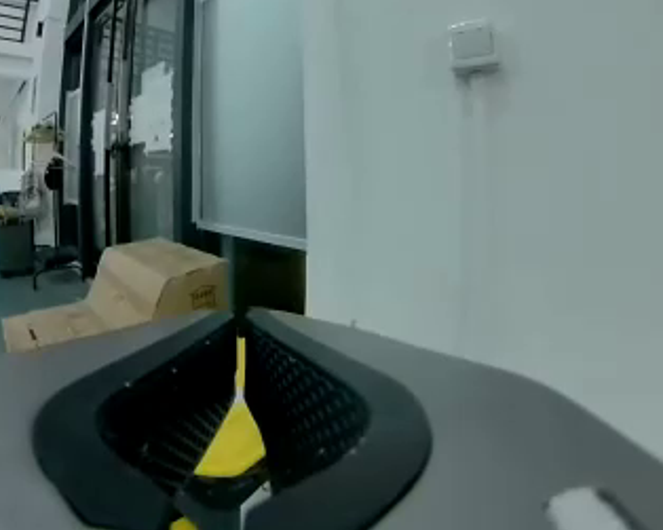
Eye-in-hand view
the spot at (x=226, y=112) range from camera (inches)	49.6
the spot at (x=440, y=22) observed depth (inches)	19.3
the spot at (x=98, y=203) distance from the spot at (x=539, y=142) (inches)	114.7
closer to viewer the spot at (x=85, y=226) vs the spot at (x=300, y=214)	spot at (x=300, y=214)
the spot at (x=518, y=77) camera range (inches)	18.5
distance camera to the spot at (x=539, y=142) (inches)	19.3
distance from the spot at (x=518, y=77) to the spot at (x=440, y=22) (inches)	6.9
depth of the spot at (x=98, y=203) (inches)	88.0
